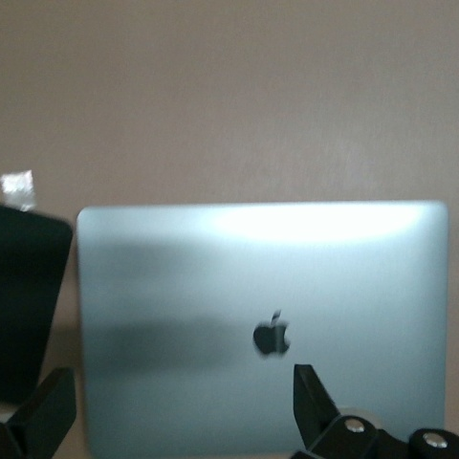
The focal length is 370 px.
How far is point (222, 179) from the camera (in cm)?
30.3
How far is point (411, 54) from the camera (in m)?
0.30
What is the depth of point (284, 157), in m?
0.30
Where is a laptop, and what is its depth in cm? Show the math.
Pixel: (261, 326)
Opposite edges: (82, 333), (445, 325)
Size in the image = √((445 − 82)² + (333 − 325)²) = 363 px
True size ≈ 30.3 cm
Depth = focal length × true size ÷ size in the image = 370 × 30.3 ÷ 363 = 30.9 cm
